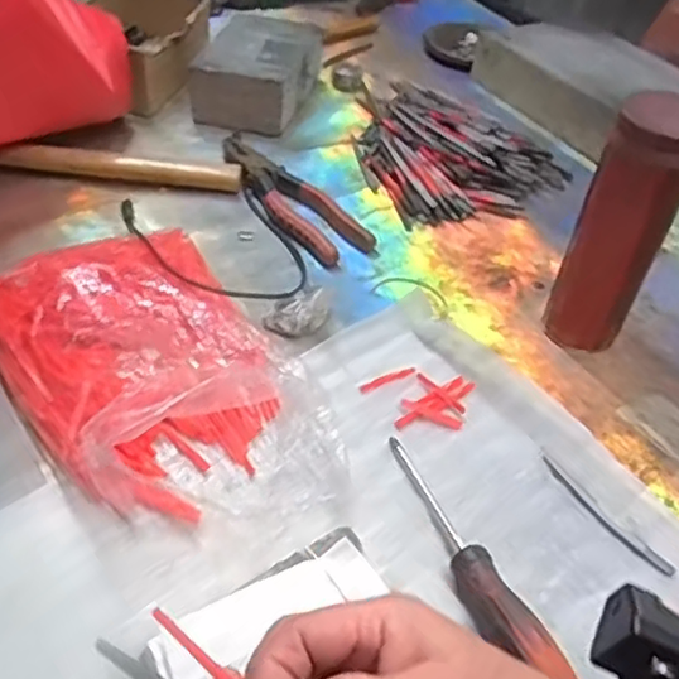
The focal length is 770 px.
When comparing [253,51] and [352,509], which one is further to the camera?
[253,51]

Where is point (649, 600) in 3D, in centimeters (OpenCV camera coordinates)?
(12.3, 10.4, 30.5)

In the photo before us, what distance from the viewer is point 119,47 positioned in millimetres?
729

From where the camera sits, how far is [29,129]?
663mm

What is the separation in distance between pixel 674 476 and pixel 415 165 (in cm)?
37.4

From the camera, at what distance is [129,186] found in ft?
2.290

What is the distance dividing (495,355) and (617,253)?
0.363 feet

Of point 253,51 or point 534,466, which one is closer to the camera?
point 534,466

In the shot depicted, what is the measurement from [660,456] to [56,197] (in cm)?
53.2

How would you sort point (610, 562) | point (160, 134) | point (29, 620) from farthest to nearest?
point (160, 134)
point (610, 562)
point (29, 620)

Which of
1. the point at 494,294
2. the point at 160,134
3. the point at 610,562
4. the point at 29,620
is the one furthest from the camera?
the point at 160,134

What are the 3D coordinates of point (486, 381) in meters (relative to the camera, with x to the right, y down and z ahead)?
(0.106, 0.031, 0.557)

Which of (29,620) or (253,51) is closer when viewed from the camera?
(29,620)

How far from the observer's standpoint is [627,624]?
293 mm

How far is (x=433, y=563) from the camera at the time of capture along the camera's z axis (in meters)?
0.448

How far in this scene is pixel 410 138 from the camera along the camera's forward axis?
0.773 m

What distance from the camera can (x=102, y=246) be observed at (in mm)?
579

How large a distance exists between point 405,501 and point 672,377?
0.799 feet

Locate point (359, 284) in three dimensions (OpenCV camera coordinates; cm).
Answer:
(1.6, -4.5, 63.4)

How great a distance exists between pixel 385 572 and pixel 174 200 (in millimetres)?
405

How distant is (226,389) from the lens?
46.8 cm

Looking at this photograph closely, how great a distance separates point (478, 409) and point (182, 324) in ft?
0.698

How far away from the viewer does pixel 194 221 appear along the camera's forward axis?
68.3cm
